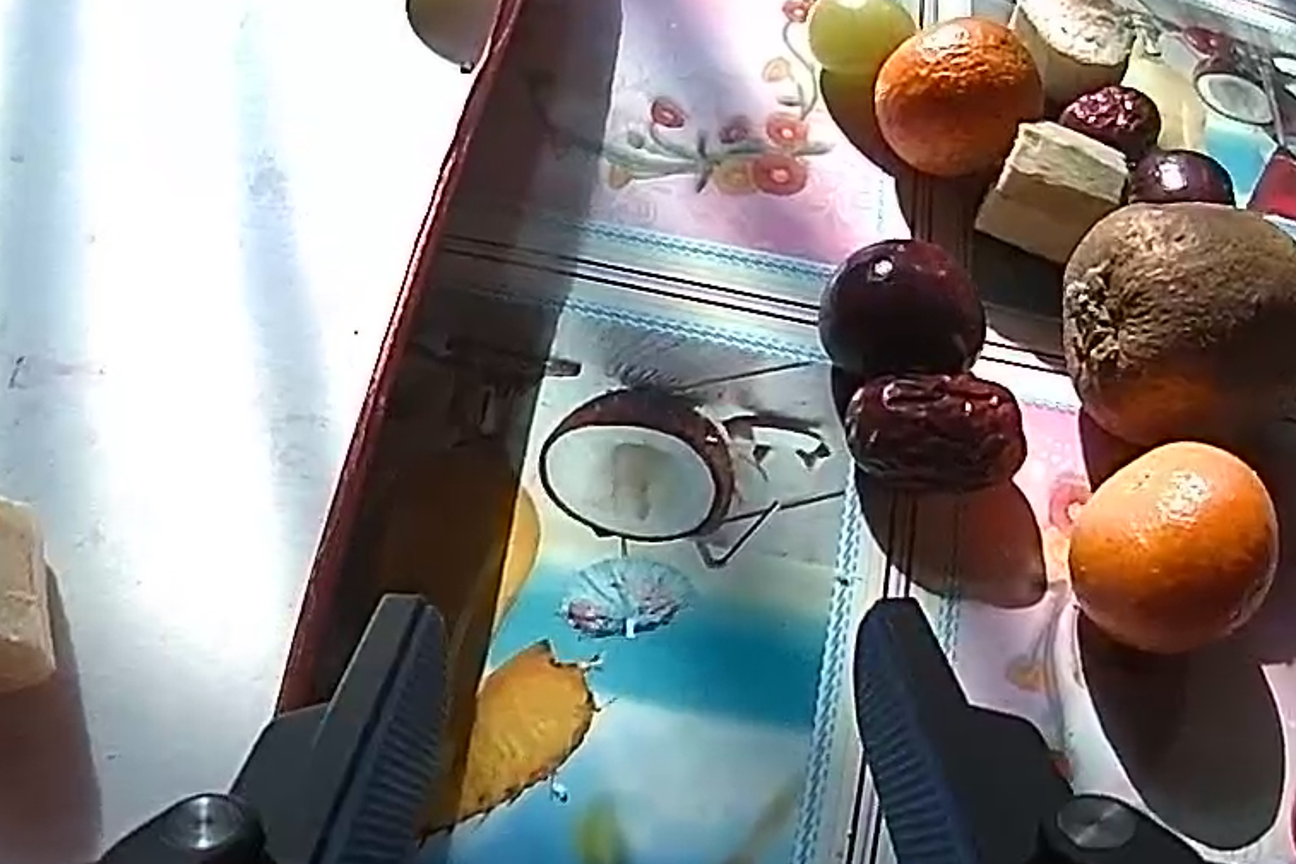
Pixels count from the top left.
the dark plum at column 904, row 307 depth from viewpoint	18.3 centimeters
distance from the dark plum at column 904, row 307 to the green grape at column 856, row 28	8.3 centimeters
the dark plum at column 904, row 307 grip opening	3.0 centimeters
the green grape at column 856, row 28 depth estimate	23.2 centimeters
